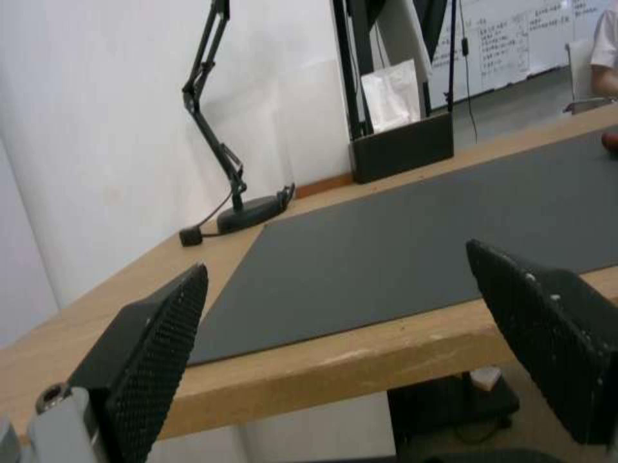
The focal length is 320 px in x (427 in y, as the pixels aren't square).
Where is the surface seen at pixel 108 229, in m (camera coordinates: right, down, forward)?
(-0.548, -0.007, 0.876)

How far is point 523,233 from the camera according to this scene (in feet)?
0.951

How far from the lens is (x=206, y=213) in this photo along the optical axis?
86.4 centimetres

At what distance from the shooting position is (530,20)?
7.364 feet

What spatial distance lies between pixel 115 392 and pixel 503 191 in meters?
0.470

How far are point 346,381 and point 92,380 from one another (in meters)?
0.159

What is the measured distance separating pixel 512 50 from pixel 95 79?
266.2cm

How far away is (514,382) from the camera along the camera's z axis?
3.827ft

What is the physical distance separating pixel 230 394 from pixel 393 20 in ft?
4.745

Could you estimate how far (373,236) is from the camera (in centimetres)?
37.5

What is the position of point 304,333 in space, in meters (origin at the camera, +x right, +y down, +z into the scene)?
(-0.001, 0.056, 0.234)

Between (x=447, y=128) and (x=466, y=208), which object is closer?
(x=466, y=208)

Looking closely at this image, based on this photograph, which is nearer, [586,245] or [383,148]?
[586,245]

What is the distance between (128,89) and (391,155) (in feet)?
2.211

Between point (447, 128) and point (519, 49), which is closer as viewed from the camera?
point (447, 128)

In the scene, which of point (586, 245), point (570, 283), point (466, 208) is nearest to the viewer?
point (570, 283)

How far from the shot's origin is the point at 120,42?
2.584 feet

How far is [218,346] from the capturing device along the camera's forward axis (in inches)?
9.90

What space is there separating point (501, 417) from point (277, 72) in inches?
43.81

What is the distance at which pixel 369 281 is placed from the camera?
0.278 metres

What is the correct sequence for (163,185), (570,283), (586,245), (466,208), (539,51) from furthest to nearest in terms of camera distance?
(539,51)
(163,185)
(466,208)
(586,245)
(570,283)

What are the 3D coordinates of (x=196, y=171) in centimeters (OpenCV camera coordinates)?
(-29.2, -12.3, 84.5)

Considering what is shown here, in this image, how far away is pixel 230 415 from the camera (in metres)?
0.212
